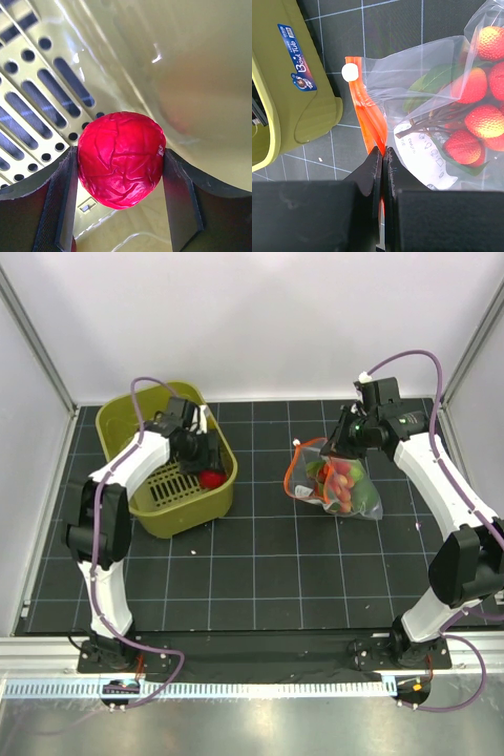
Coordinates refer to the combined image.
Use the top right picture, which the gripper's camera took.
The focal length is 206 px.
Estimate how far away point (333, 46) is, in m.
0.40
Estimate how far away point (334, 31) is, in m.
0.39
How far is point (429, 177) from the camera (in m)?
0.34
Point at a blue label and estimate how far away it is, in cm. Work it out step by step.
Position in the image: (297, 58)
Opposite edges: (279, 23), (307, 90)
Span in pixels = √((307 - 279)² + (90 - 23)²) = 73 px
Real span ≈ 11.9 cm
Distance from the camera = focal length × real span / span in pixels = 206 × 11.9 / 73 = 33.6 cm
